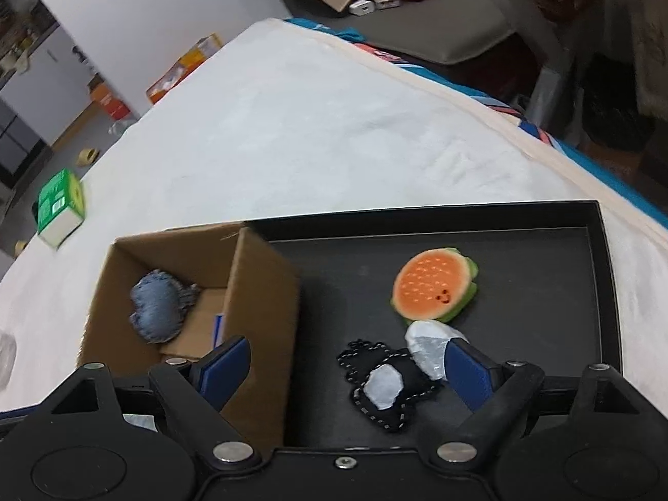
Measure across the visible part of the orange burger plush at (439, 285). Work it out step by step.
True size ≈ 5.8 cm
Edge pixels: (392, 288), (475, 283)
Apparent size = √((475 - 392)² + (288 - 283)²) = 83 px
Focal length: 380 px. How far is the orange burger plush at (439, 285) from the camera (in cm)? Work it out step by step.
Depth = focal length × true size / apparent size = 380 × 5.8 / 83 = 26.6 cm
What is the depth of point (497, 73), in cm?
50.9
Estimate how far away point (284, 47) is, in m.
0.565
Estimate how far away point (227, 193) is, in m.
0.428
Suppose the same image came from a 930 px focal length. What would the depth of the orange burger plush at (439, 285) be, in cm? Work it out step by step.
Depth = focal length × true size / apparent size = 930 × 5.8 / 83 = 65.0 cm
